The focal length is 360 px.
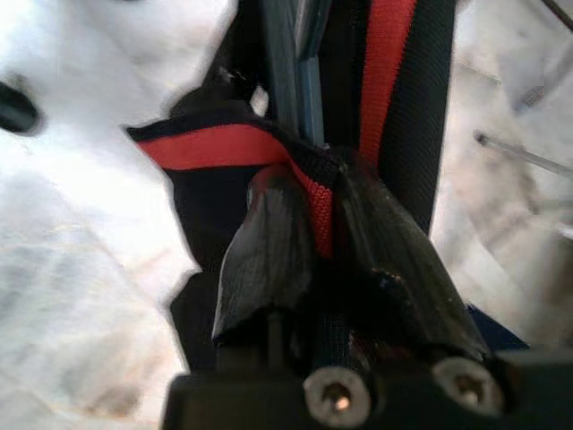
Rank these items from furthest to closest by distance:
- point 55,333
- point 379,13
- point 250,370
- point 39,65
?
1. point 55,333
2. point 39,65
3. point 379,13
4. point 250,370

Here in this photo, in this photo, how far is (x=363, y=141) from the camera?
0.095m

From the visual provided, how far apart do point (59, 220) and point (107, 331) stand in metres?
0.271

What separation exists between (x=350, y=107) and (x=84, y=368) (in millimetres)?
921

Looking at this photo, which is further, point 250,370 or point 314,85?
point 314,85

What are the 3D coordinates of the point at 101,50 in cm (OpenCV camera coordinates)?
(-33.6, -29.2, 65.4)

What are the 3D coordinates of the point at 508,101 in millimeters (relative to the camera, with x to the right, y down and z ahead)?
(654, -320, 1052)

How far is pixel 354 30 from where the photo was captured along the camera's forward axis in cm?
8.7

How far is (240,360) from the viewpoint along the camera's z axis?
0.223 feet

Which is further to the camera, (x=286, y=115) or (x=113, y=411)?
(x=113, y=411)

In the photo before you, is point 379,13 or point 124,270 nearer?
point 379,13

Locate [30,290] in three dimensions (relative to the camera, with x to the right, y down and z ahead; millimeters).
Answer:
(-500, 157, 704)

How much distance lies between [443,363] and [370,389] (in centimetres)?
1.4

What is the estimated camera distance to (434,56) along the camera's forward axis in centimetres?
9.1

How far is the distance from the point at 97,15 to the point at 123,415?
86.6 centimetres

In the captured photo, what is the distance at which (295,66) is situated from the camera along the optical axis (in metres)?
0.090

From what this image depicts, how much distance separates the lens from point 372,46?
8.7cm

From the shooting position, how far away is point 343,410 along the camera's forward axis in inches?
2.18

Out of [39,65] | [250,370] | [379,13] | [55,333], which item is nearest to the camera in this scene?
[250,370]

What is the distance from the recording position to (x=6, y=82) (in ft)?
1.983

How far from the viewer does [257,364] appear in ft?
0.222

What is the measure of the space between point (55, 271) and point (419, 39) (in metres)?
0.813

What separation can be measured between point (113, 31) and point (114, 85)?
94 mm
